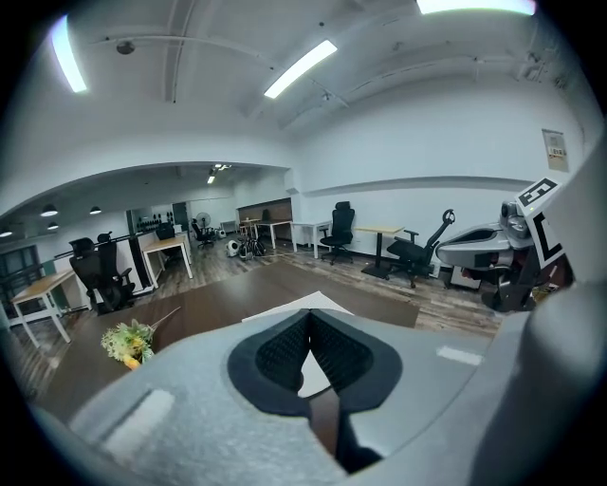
- Tell me which of point (329,307) and point (327,239) sits nearer to the lens.
= point (329,307)
- Tell me which of point (417,148) and point (193,185) sits nearer to the lens.
= point (417,148)
- Tell me which of point (398,171) and point (289,299) sits nearer to the lens.
= point (289,299)
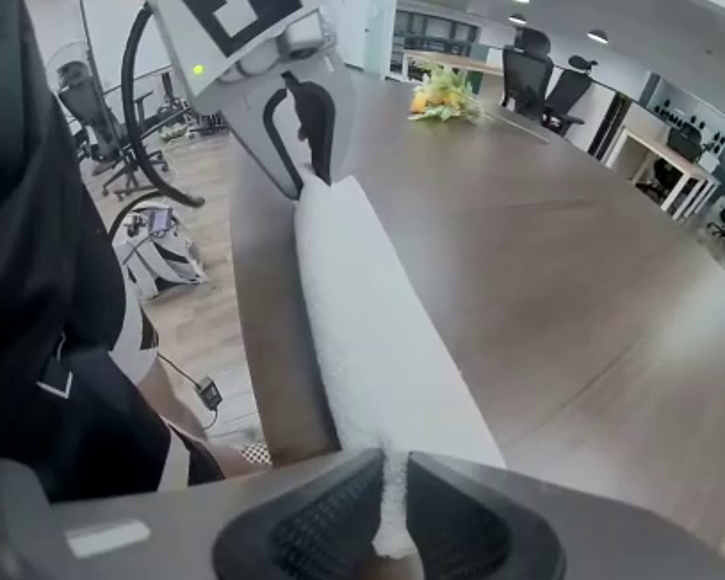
- Tell me which of point (285,499) and point (177,255) sits nearer to the lens.
= point (285,499)
- Tell me which of point (171,175) and point (159,230) sits nearer to the lens.
= point (159,230)
- Tell me which of point (171,251) and point (626,248) sits nearer to the lens.
= point (626,248)
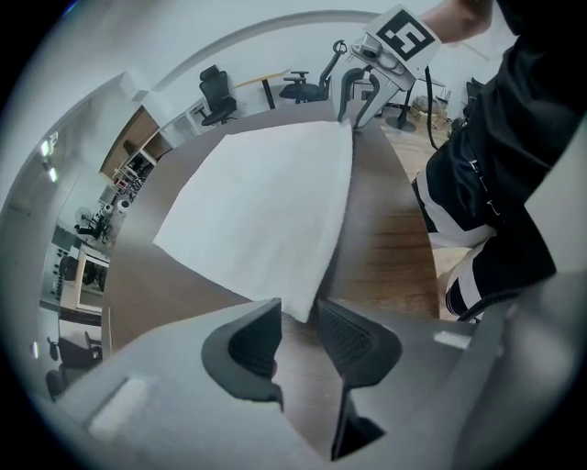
- Tell me which of point (177,157) and point (322,183) sits nearer to the lens.
= point (322,183)
- Tell me which of point (315,262) and point (371,158) sits nearer to the lens.
= point (315,262)
- Tell me which of point (389,126) and point (337,166) sits nearer to the lens.
= point (337,166)
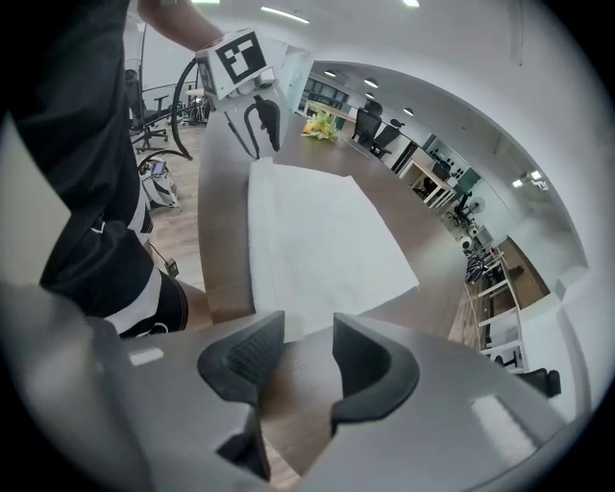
- Tell me which of point (380,231) and point (239,177) sits nearer to the lens.
= point (239,177)
- Tell me which of point (288,218) and point (400,167) sits nearer to the lens.
= point (288,218)
- Tell me which of point (433,237) and point (435,163) sits nearer to the lens.
= point (433,237)
